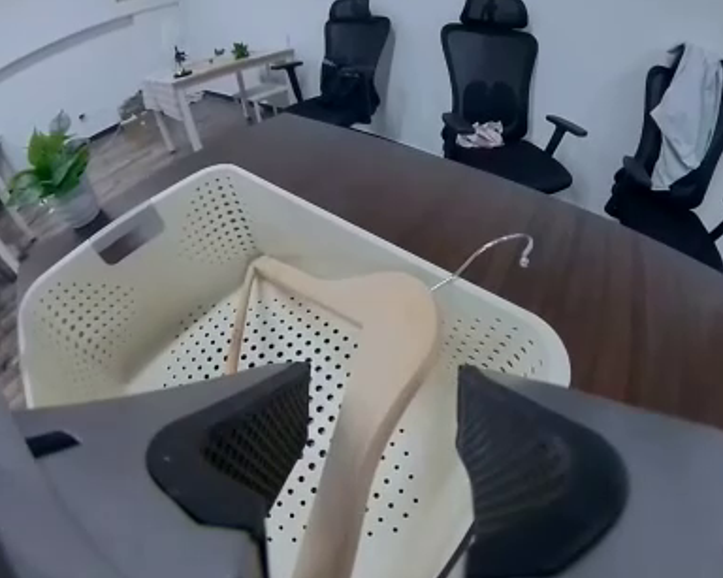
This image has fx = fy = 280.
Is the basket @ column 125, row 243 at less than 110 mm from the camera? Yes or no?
no
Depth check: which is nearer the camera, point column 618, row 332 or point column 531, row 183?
point column 618, row 332
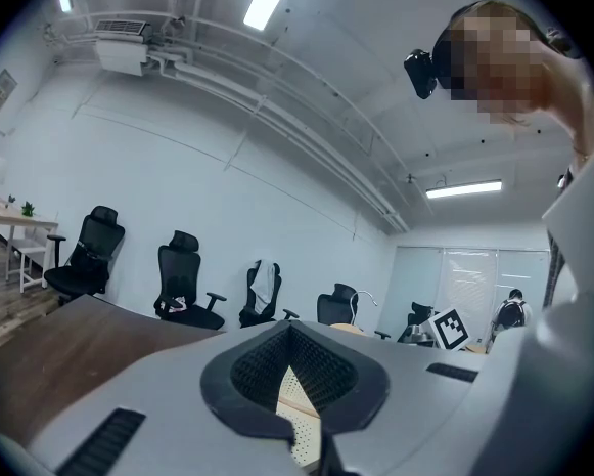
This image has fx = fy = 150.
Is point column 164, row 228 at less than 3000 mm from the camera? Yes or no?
yes
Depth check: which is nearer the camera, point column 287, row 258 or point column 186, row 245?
point column 186, row 245
